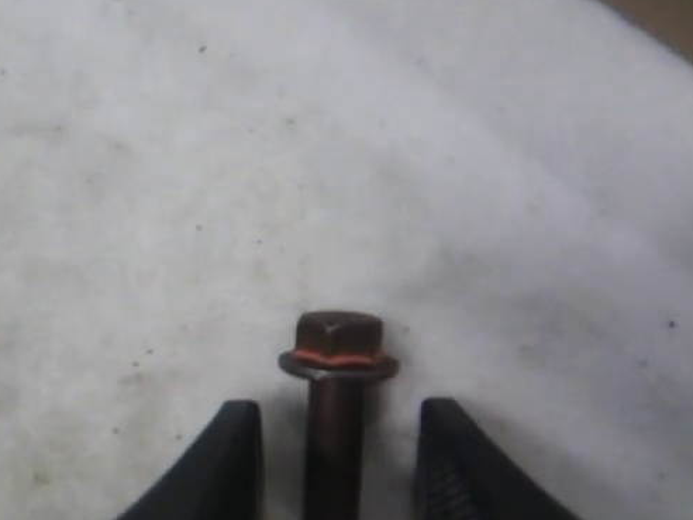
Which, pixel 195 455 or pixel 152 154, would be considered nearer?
pixel 195 455

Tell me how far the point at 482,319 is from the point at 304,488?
4.3cm

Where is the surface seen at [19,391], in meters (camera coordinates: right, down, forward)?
(-0.062, 0.025, 0.132)

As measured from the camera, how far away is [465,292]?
0.124m

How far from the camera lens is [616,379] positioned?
0.121 m

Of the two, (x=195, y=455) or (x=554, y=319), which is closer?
(x=195, y=455)

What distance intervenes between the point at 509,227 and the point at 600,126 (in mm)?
24

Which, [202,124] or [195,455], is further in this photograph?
[202,124]

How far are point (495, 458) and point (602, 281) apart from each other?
4.4 centimetres

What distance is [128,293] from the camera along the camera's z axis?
13.1 centimetres

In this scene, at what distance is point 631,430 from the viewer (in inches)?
4.73

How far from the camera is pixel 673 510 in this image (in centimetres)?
11.9

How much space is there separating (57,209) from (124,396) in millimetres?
38

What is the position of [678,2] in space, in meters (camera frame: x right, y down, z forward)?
(0.050, -0.039, 0.105)

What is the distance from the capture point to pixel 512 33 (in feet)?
0.410

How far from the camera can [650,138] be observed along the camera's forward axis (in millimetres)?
122

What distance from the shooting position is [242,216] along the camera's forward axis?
0.129 meters

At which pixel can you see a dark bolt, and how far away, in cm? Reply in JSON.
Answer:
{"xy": [338, 388], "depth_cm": 11.3}
